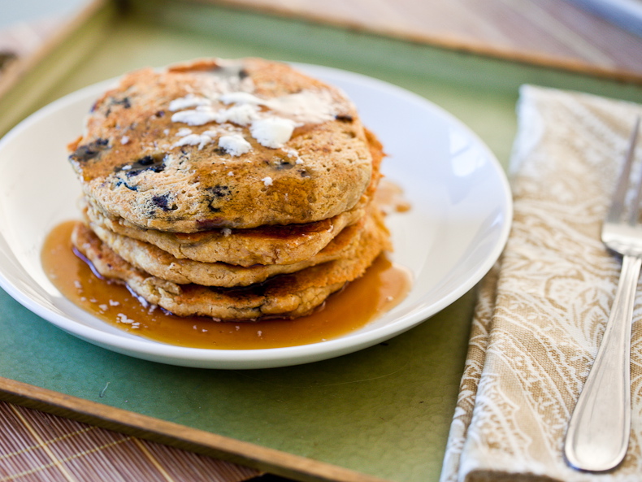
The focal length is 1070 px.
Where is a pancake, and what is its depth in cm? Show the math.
Position in the image: (248, 297)
Opposite edges: (99, 273), (362, 273)
Apparent size = 362 - 99 = 263 px
Actual size ≈ 10.1 cm
Distance from the camera = focal length * actual size / apparent size = 1070 * 10.1 / 263 = 41.1 cm
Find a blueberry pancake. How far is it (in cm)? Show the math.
Position in the image: (227, 190)
Opposite edges: (74, 168), (383, 214)
Apparent size = sqrt((383 - 74)^2 + (214 - 168)^2) = 312 px
Actual size ≈ 11.9 cm
Distance from the camera = focal length * actual size / apparent size = 1070 * 11.9 / 312 = 40.8 cm
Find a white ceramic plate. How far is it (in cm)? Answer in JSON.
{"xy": [422, 235], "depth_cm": 45.4}
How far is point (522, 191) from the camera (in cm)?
47.8
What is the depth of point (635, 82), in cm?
55.2
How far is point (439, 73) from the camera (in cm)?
57.6
